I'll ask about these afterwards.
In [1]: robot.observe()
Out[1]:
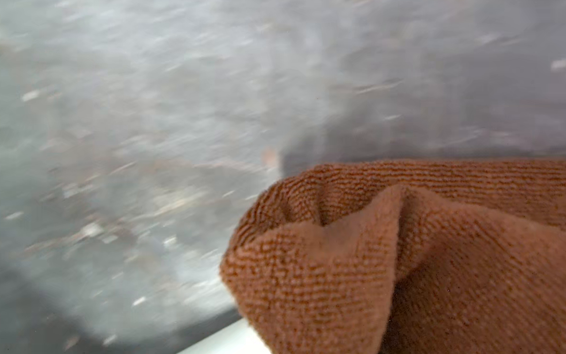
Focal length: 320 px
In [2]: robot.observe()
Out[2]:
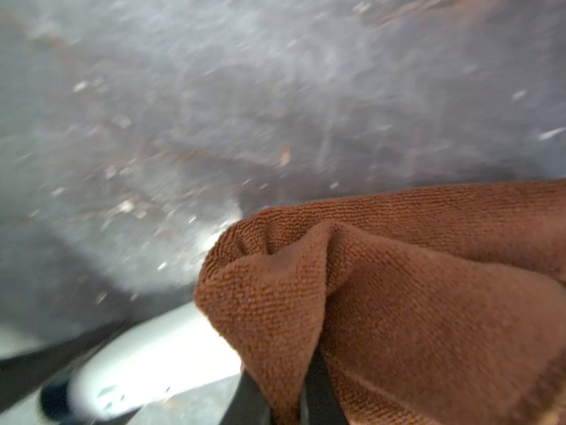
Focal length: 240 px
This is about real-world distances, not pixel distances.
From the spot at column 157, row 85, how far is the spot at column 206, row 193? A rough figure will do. 44 mm
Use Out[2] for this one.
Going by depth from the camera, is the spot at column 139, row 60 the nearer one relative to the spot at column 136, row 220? Yes
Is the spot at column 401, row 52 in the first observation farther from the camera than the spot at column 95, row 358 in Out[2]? No
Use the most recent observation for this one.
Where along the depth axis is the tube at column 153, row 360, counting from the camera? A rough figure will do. 109 mm
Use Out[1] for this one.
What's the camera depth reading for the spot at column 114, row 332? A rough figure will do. 146 mm
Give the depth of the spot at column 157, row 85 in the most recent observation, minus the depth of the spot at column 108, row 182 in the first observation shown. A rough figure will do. -33 mm
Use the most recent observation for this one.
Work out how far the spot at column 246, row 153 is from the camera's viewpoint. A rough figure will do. 99 mm
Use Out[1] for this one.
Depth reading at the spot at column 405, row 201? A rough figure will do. 80 mm
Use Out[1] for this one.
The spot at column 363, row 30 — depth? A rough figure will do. 89 mm
